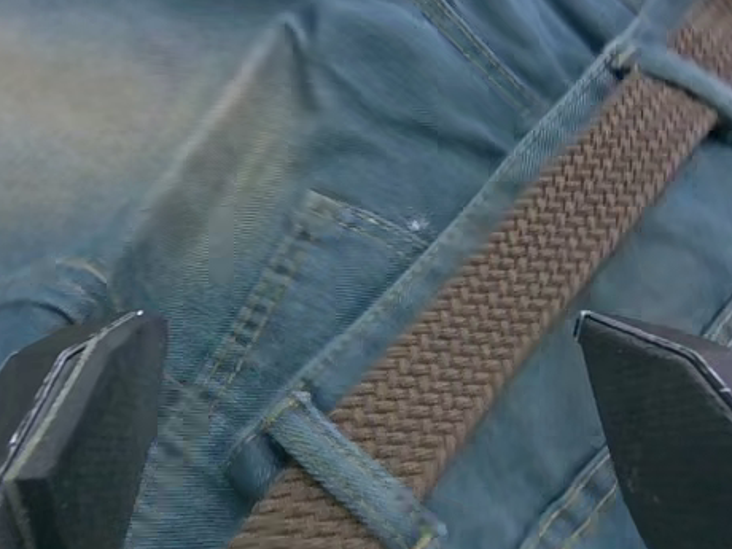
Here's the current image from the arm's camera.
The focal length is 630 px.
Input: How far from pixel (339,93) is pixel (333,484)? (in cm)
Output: Looks like 11.7cm.
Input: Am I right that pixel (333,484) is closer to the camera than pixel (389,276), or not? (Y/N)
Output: Y.
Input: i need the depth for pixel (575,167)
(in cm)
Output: It's 17.3cm away.
